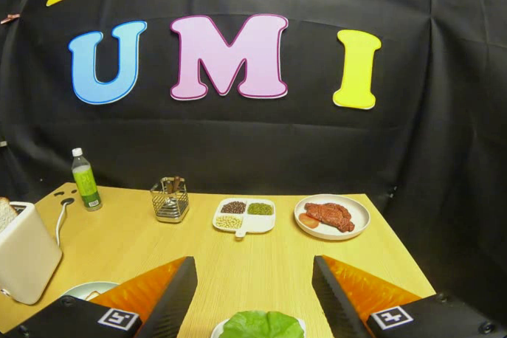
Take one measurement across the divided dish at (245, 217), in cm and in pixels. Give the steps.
Actual span ~ 16.1 cm
Edge pixels: (213, 218), (275, 218)
Span in the image = 275 - 213 = 62 px
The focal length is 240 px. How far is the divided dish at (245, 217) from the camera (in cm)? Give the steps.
Depth = focal length * actual span / span in the image = 240 * 16.1 / 62 = 62.3 cm
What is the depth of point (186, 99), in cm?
70.3
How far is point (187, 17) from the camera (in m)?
0.599
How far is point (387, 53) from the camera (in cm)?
66.5
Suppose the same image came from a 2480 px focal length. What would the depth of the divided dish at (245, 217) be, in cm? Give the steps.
Depth = focal length * actual span / span in the image = 2480 * 16.1 / 62 = 644.0 cm
